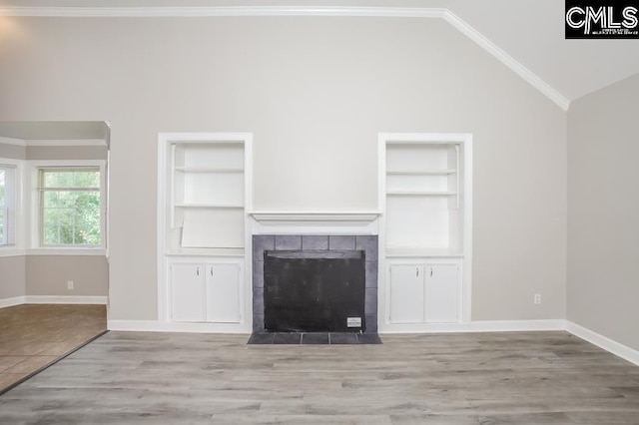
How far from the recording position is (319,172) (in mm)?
3861

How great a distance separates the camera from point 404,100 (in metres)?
3.88

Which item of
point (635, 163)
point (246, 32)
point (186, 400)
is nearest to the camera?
point (186, 400)

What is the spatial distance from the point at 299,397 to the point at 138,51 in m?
3.81

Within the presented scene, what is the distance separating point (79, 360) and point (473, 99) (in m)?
4.64

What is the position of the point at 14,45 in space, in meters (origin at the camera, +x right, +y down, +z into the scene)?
(-3.32, -1.82, 3.88)

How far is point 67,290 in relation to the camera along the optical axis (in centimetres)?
512

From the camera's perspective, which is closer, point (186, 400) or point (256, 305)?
point (186, 400)

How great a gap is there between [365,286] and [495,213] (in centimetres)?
164

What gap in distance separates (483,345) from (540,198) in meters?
1.74

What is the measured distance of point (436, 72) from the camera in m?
3.88

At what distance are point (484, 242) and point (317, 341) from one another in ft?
6.88

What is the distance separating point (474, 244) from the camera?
12.8ft

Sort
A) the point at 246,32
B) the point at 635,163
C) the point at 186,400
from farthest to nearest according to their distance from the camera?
the point at 246,32 > the point at 635,163 > the point at 186,400

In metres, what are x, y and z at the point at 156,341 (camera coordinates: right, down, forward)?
(-1.64, 1.30, 3.58)

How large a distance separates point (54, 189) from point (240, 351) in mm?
4042

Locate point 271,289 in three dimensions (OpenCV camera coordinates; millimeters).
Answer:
(-514, 822, 3783)

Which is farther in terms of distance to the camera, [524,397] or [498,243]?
[498,243]

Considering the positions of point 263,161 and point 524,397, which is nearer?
point 524,397

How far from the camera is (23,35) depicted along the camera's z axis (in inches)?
153

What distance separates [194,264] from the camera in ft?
12.8

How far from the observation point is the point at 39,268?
16.9ft

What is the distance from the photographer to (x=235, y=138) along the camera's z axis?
3859mm
